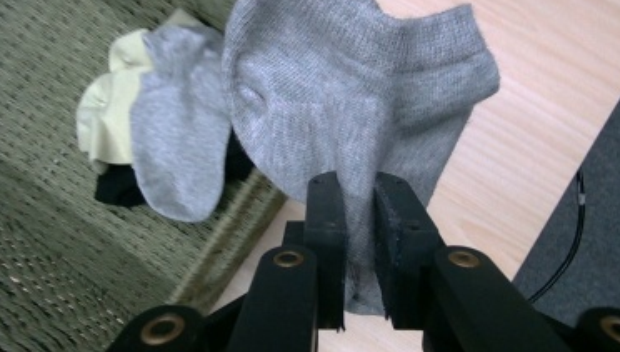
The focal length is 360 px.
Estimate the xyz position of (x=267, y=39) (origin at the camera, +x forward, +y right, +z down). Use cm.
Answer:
(9.9, -1.2, -3.7)

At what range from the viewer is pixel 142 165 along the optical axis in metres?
0.274

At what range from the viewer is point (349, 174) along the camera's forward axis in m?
0.099

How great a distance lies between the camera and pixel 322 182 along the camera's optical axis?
101 mm

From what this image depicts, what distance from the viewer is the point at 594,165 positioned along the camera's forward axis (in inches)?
35.84

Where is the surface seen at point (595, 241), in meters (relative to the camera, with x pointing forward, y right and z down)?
(0.899, 0.736, 0.168)

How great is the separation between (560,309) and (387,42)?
42.95 inches

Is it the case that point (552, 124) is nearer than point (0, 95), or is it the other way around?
point (552, 124)

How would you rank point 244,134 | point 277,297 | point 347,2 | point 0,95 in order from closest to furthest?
point 277,297 < point 347,2 < point 244,134 < point 0,95

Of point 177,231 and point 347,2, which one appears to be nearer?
point 347,2

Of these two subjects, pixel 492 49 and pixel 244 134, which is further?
pixel 492 49

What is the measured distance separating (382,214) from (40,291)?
29.2 cm

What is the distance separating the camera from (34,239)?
12.67 inches

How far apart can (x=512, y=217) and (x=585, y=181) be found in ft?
2.732

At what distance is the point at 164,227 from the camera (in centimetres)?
31.1

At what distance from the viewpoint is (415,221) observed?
0.260 feet

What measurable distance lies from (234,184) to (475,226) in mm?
202

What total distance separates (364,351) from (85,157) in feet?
0.952

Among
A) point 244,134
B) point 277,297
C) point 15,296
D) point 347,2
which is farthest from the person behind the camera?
point 15,296

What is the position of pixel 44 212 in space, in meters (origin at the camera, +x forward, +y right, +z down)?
(0.323, -0.232, 0.032)

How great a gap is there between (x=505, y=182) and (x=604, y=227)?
0.862 m

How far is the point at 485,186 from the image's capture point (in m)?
0.292

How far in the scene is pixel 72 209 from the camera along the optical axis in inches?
12.61
